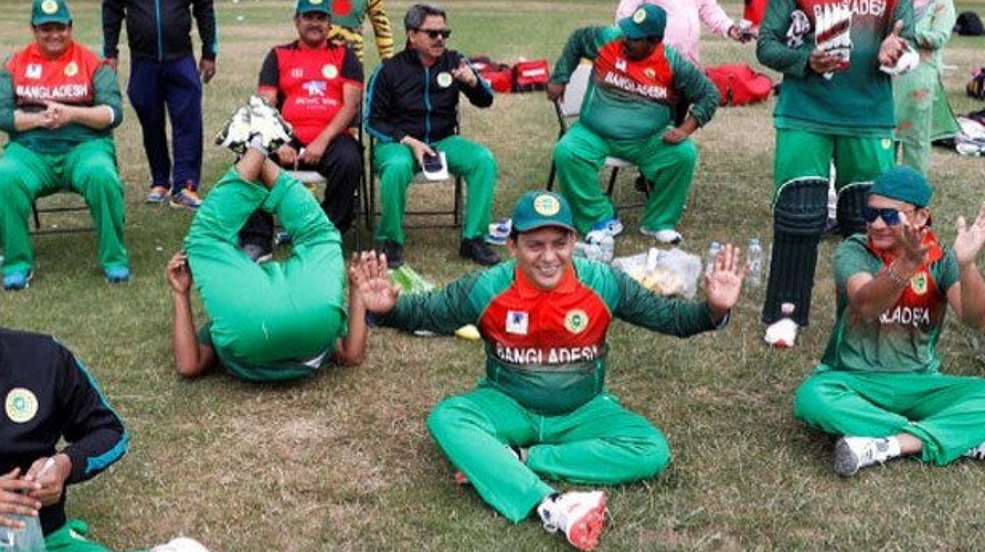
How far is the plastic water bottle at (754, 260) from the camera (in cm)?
704.3
